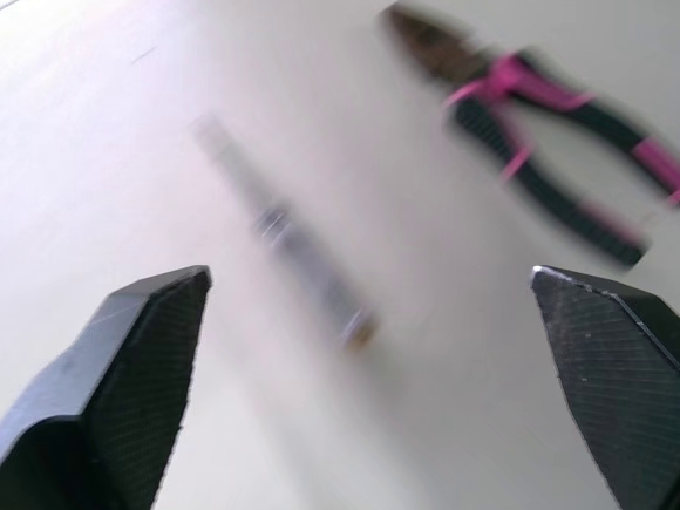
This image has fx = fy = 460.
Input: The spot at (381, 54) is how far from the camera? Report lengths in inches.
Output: 8.6
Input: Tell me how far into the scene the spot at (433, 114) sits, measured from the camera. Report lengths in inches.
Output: 8.2
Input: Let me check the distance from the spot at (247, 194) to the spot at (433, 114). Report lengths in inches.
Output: 3.6
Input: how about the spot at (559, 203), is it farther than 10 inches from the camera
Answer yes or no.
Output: no
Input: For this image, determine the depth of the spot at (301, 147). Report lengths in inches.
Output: 8.0
